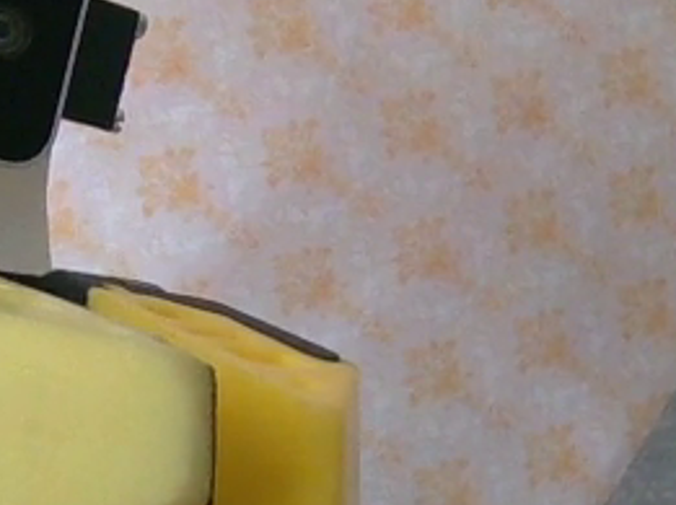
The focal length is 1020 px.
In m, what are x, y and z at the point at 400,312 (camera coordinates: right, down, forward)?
(0.048, 0.047, 0.782)

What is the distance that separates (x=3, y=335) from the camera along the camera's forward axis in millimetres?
92

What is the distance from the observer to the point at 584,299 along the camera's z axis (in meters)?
0.820

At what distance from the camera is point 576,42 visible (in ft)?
2.697

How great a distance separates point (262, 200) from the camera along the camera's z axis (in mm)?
758

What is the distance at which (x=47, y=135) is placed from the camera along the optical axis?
172 millimetres

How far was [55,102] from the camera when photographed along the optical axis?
6.77 inches

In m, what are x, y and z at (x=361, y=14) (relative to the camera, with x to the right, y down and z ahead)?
(0.017, -0.178, 0.779)

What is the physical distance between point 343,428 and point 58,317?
0.032 meters

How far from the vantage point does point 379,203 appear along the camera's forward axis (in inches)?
30.71

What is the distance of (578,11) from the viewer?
0.822m

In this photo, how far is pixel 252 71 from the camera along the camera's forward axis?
29.86 inches

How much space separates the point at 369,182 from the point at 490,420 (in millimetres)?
212

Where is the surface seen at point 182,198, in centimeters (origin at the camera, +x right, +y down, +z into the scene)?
(-11.3, -3.9, 74.4)

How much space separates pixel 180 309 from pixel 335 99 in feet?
2.105
